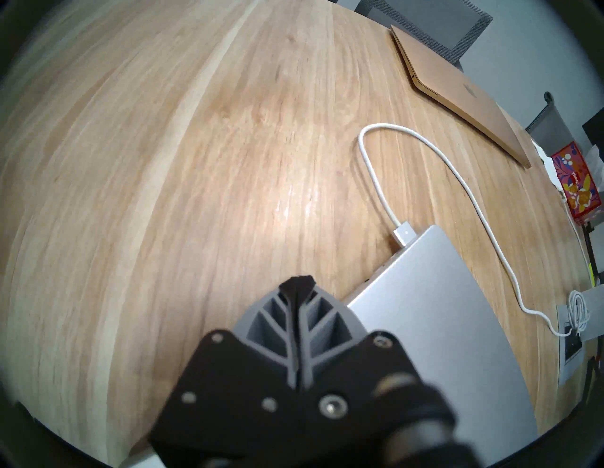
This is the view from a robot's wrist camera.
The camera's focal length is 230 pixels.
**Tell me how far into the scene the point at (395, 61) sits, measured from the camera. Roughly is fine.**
11 in

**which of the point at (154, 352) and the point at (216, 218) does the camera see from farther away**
the point at (216, 218)

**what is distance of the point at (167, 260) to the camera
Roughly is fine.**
4 in

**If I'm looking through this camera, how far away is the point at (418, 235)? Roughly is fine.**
6 in

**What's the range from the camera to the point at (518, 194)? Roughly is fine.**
11 in

